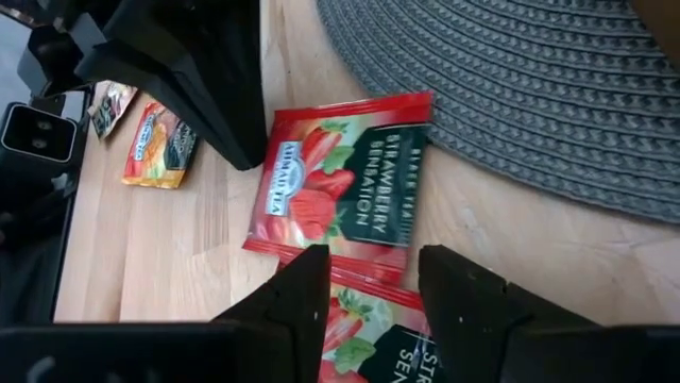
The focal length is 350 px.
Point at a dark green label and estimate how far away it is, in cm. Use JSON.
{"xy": [376, 203], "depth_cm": 12.2}
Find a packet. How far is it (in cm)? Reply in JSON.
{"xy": [338, 184], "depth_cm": 13.4}
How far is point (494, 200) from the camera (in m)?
0.101
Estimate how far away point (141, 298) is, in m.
0.190
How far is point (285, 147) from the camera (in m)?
0.156
